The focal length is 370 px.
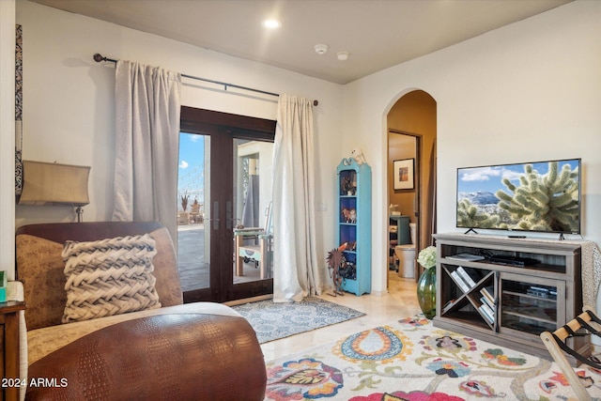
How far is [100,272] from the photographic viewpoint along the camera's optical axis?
198 cm

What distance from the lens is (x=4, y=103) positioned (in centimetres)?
144

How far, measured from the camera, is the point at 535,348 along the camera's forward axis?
2.54 meters

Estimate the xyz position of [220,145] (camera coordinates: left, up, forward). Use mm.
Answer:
(841, 580, 3824)

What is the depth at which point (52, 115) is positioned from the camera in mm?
2822

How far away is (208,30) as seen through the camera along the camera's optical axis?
10.6 feet

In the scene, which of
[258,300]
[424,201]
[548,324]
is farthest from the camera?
[424,201]

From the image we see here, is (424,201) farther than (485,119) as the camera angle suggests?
Yes

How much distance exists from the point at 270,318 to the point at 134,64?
8.37 feet

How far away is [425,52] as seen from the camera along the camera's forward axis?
374 cm

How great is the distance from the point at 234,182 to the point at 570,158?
3029 mm

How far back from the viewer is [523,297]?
2.67 metres

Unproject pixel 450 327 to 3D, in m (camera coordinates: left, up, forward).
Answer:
(-1.25, -1.06, 3.04)

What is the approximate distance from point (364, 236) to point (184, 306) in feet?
8.69

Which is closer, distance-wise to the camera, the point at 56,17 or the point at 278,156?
the point at 56,17

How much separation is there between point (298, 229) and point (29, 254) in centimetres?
257

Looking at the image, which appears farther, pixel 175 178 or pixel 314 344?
pixel 175 178

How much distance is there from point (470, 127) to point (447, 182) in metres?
0.56

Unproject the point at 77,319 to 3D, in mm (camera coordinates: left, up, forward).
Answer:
(1156, -618, 1893)

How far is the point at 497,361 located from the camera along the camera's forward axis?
247cm

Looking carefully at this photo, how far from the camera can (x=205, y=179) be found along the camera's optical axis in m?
3.77

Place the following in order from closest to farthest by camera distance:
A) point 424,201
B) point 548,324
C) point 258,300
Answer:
point 548,324 → point 258,300 → point 424,201

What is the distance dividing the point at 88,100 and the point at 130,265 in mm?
1673
